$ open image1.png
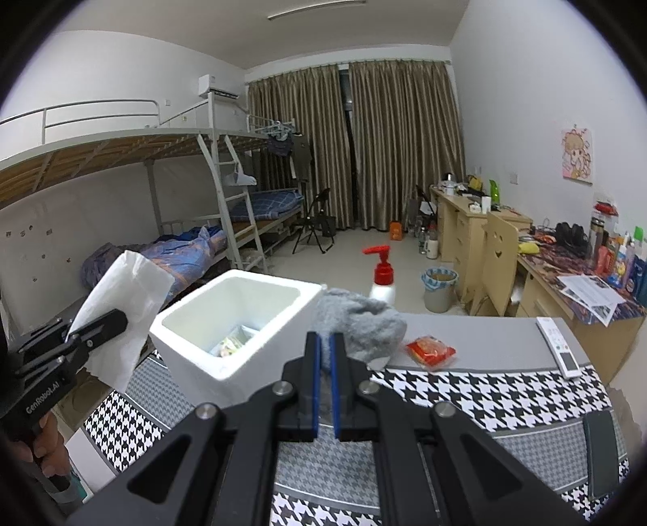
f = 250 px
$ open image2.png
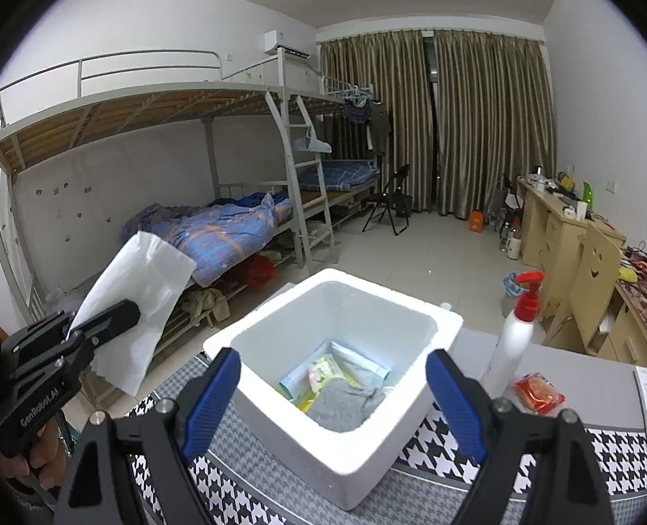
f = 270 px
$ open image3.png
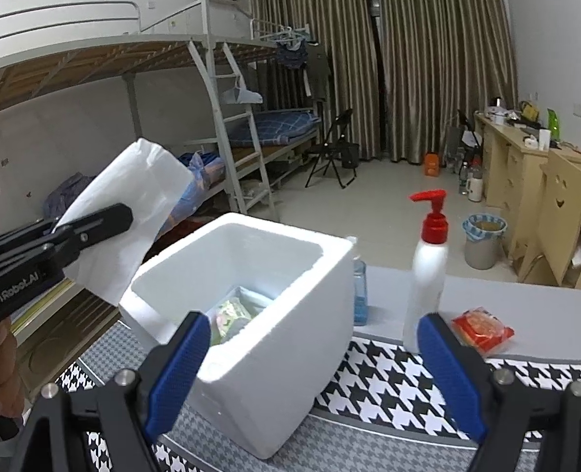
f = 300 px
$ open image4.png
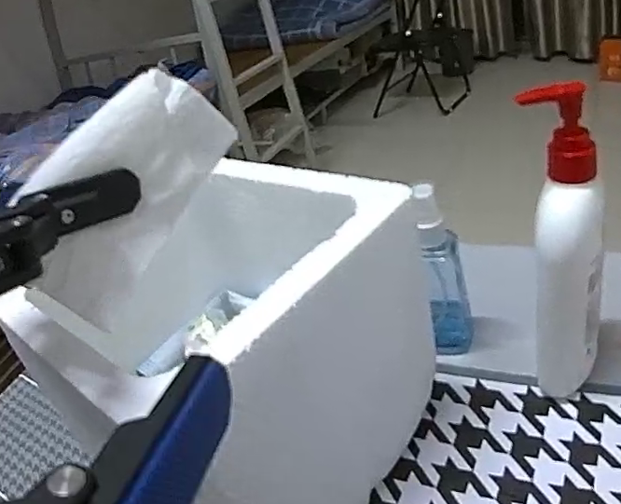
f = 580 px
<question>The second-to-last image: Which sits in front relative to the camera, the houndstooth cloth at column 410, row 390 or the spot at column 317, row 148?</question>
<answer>houndstooth cloth at column 410, row 390</answer>
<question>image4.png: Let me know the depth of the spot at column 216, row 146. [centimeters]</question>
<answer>24.9</answer>
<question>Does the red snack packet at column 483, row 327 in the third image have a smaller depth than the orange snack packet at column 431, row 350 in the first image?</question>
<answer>Yes.</answer>
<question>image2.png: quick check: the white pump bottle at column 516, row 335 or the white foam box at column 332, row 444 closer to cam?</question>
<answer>white foam box</answer>
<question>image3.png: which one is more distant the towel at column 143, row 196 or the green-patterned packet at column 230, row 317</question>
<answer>green-patterned packet</answer>
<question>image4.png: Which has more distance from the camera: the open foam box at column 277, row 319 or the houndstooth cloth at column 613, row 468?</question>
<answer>houndstooth cloth</answer>
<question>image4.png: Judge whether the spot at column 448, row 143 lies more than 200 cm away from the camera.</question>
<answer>Yes.</answer>
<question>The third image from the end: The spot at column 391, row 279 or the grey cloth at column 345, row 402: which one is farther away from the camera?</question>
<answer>spot at column 391, row 279</answer>
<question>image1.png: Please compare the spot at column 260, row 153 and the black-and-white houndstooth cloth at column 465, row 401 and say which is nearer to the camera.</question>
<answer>black-and-white houndstooth cloth at column 465, row 401</answer>
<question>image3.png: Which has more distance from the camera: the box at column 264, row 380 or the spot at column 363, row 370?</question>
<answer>spot at column 363, row 370</answer>
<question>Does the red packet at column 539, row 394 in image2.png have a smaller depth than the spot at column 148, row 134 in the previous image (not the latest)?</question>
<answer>Yes.</answer>
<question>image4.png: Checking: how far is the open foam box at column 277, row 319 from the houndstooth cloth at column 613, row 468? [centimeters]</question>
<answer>22.0</answer>
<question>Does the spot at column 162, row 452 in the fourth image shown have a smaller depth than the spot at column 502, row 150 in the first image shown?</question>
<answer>Yes.</answer>
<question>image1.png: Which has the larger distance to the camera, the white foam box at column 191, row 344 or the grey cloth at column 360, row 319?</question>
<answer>white foam box</answer>
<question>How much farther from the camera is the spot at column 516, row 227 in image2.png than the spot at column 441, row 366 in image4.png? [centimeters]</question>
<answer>183.5</answer>
